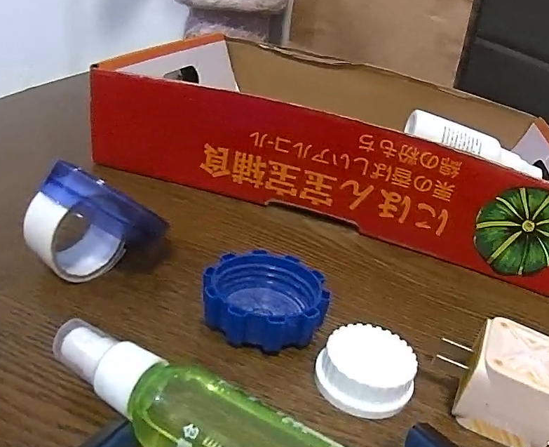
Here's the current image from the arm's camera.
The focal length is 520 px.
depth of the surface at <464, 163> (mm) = 275
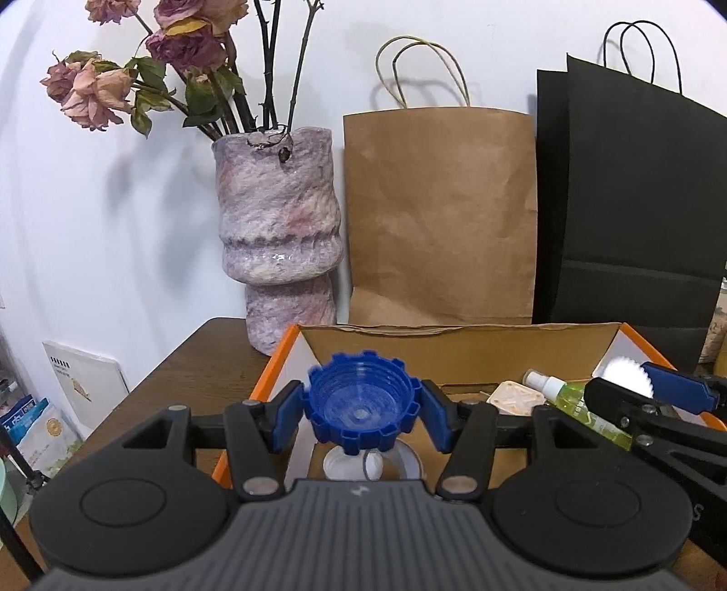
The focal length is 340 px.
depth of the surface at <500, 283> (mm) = 327
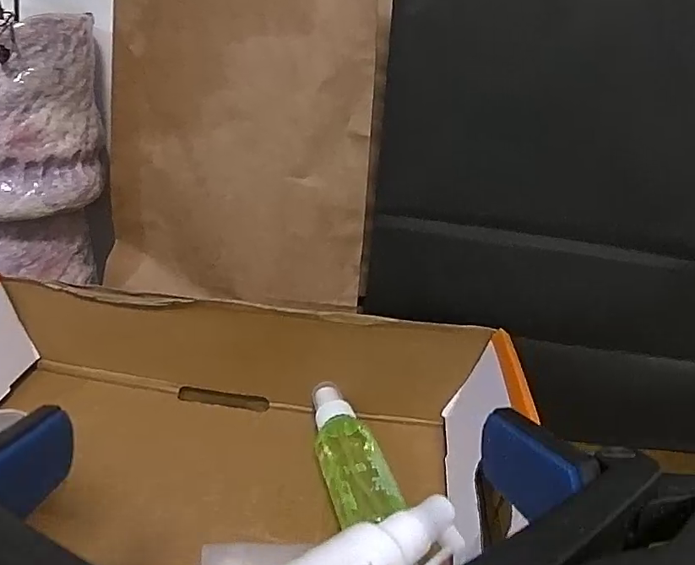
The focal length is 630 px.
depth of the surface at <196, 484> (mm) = 316
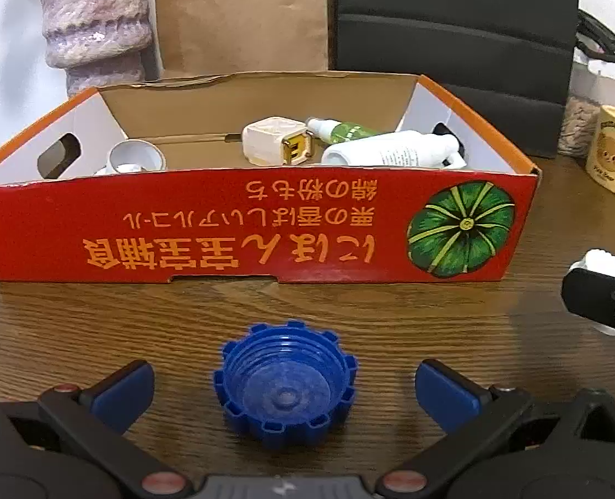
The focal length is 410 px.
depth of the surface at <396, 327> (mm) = 195
